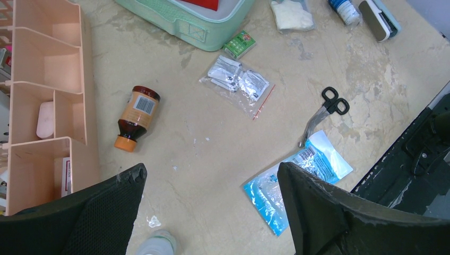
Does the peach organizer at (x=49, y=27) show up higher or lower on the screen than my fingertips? higher
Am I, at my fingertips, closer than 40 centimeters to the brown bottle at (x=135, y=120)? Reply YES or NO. YES
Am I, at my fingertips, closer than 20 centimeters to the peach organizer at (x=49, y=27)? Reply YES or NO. NO
